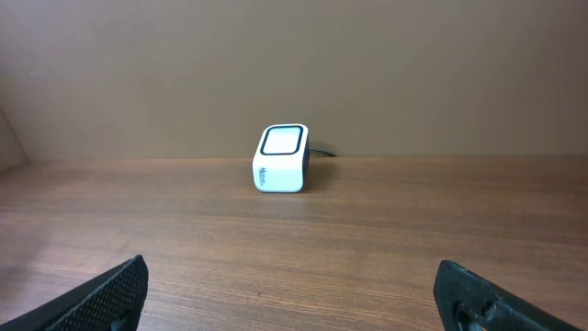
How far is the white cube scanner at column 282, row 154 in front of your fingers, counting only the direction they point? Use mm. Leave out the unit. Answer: 405
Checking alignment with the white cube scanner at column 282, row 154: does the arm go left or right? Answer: left
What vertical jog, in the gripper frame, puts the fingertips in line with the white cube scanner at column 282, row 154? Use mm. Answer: down: 128
